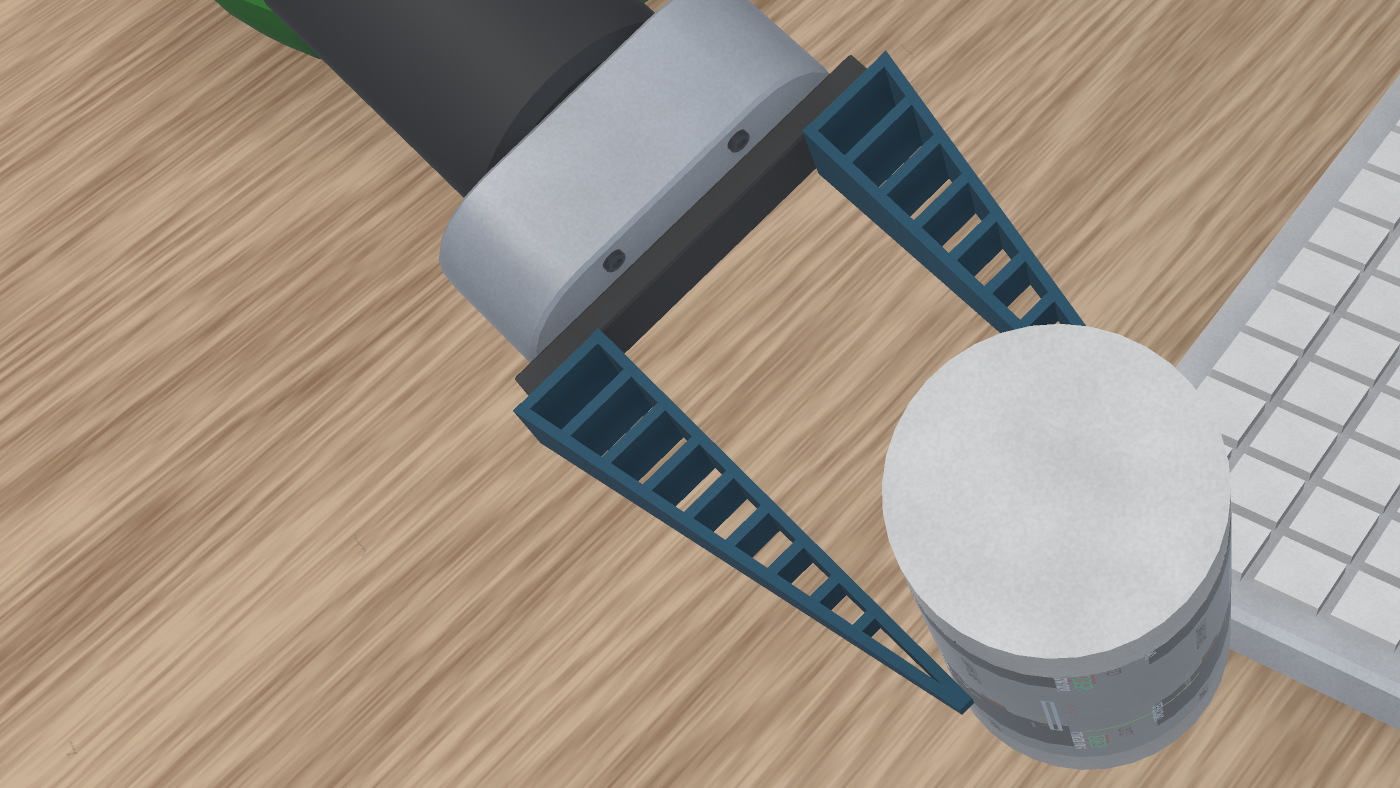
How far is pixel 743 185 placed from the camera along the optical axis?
536 millimetres

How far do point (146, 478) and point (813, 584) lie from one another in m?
0.165

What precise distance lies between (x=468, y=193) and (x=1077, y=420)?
149mm

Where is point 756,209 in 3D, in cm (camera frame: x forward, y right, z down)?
(54.6, 1.1, -3.7)

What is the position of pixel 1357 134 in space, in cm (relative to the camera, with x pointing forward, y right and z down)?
(73.8, 18.0, -7.1)

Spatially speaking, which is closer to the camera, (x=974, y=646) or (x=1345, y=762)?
(x=974, y=646)

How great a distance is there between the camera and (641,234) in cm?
53.0

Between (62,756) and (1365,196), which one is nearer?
(62,756)

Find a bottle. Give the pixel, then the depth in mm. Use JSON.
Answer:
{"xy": [1067, 540], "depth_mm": 434}

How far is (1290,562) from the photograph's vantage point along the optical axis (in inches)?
24.55

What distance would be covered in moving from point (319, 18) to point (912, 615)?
0.646 feet

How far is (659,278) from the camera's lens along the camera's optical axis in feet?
1.755

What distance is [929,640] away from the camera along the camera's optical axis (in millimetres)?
628

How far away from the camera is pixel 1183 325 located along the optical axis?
70.3 centimetres

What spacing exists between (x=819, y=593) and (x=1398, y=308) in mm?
238

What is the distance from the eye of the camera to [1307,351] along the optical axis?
677mm

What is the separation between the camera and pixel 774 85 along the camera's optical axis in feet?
1.730

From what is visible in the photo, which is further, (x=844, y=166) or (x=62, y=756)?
(x=62, y=756)
